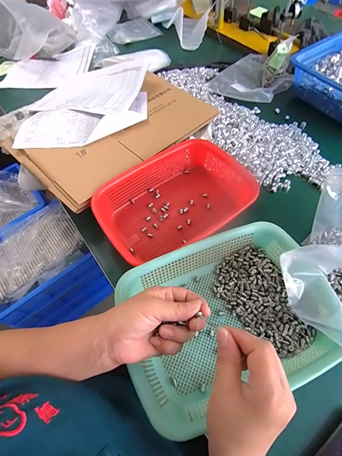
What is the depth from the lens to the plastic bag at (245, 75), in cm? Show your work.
Edge pixels: (215, 75), (292, 84)
Real span parallel to the image plane ≈ 21.7 cm
Span in the image = √((292 − 215)² + (84 − 75)²) = 78 px
Focal length ≈ 240 px
Distance = focal length × real span / span in the image = 240 × 21.7 / 78 = 66.8 cm
